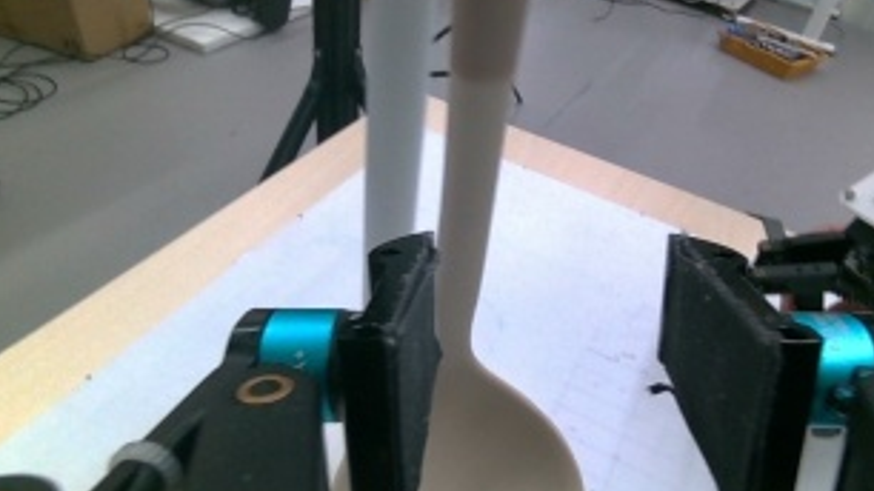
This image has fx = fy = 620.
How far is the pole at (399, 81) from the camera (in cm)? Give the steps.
True span ≈ 1.8 cm
Edge pixels: (366, 79), (426, 84)
Span in pixels = sqrt((426 - 366)^2 + (84 - 79)^2) = 60 px
Depth = focal length * true span / span in pixels = 620 * 1.8 / 60 = 18.6 cm
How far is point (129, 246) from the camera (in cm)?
126.8
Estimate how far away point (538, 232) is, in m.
0.56
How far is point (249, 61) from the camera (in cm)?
198.5
